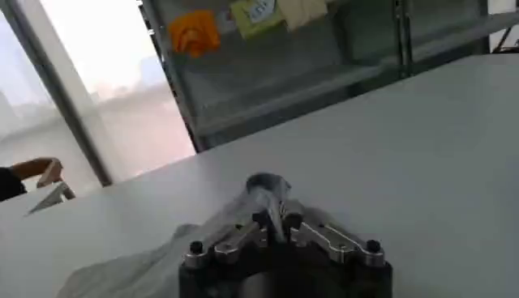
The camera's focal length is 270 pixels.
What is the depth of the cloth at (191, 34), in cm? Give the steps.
Actual size: about 17.7 cm
Opposite edges: (172, 40), (216, 28)
Apparent size = sqrt((216 - 172)^2 + (40 - 28)^2) = 46 px
Depth = focal length * actual size / apparent size = 270 * 17.7 / 46 = 103.9 cm
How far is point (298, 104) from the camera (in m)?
1.515
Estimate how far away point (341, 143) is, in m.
0.456
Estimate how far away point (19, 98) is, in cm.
151.0
